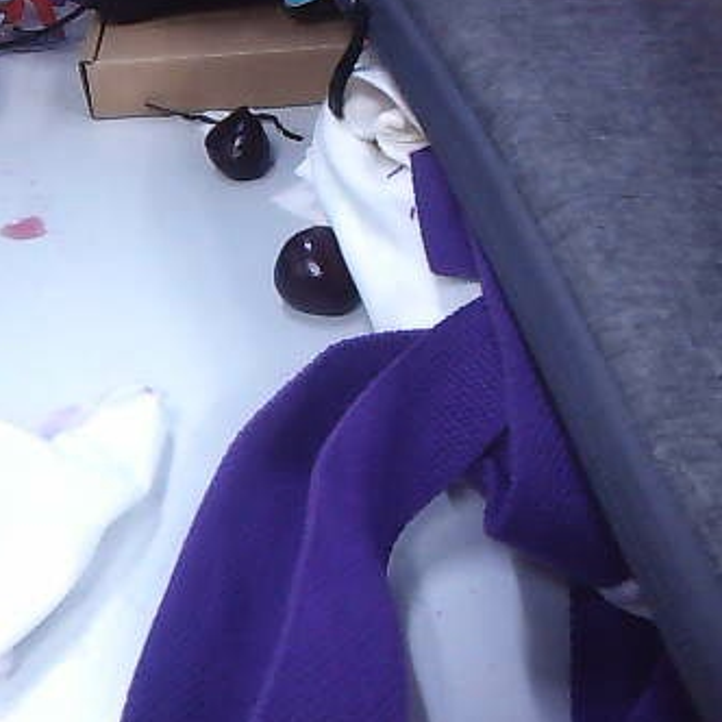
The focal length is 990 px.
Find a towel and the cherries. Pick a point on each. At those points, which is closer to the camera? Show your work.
Towel: at (316, 583), depth ≈ 19.5 cm
Cherries: at (316, 270), depth ≈ 32.8 cm
Compare the depths: 19.5 < 32.8
Answer: towel
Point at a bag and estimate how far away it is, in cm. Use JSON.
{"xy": [642, 192], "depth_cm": 22.6}
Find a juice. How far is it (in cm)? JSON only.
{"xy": [22, 229], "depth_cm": 39.7}
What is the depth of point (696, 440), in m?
0.18
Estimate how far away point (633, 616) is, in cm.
22.9
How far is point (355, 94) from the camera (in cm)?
32.3
